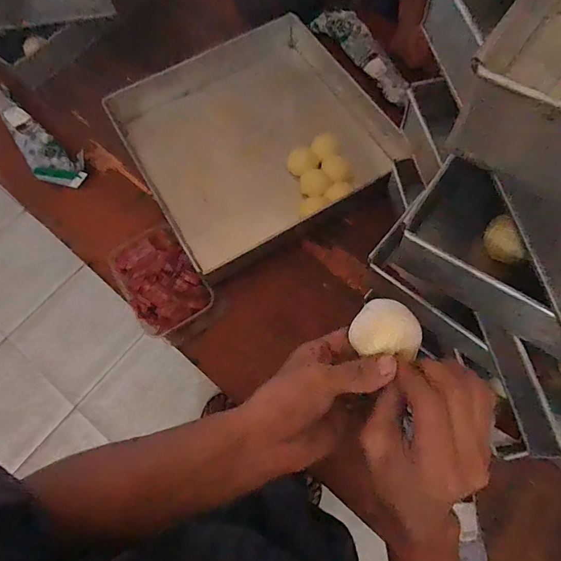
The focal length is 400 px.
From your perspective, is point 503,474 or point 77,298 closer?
point 503,474

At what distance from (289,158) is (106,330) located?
1.111 m

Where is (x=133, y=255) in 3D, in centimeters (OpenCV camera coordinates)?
(-23.6, -4.1, 64.8)

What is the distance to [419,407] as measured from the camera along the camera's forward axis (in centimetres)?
23.0

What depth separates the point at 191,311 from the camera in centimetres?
62.1

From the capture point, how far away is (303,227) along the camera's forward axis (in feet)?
2.022

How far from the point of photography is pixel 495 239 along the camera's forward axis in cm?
35.3

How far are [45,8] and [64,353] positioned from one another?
1.119 metres

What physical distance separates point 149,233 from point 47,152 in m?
0.270

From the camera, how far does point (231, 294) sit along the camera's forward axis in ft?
2.015

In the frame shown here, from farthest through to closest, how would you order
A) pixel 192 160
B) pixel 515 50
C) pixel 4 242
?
pixel 4 242 > pixel 192 160 > pixel 515 50

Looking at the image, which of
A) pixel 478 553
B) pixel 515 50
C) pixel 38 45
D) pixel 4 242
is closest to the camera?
pixel 515 50

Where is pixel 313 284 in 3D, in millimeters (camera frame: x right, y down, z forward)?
(53, 7, 642)

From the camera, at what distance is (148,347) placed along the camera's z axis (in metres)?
1.471

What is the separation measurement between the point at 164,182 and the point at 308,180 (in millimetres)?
264

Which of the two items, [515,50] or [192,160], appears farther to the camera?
[192,160]

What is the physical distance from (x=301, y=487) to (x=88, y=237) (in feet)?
1.826

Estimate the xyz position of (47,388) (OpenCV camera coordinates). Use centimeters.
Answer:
(-85.0, 39.4, 146.9)

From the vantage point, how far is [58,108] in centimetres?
85.5

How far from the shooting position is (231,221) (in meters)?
0.697

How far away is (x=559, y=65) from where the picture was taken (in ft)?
0.911

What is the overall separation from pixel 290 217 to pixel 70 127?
20.10 inches
